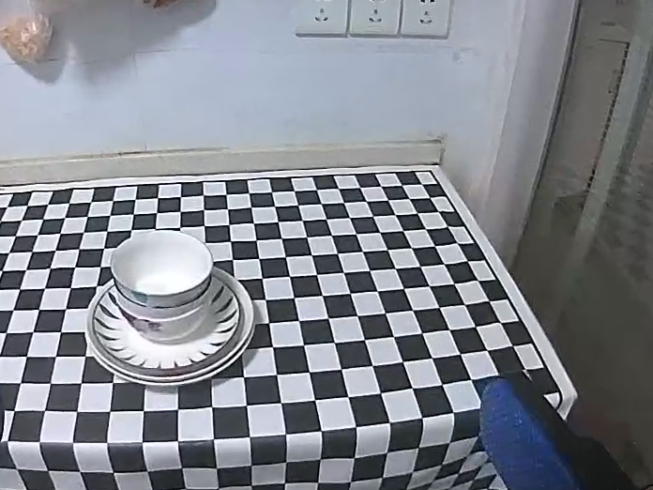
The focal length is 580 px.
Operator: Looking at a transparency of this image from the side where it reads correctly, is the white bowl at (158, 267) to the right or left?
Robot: Left.
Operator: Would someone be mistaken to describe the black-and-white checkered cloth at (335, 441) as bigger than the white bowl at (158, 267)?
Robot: No.
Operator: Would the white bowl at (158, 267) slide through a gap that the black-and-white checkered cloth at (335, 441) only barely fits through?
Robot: Yes.
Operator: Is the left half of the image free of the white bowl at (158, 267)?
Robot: No.
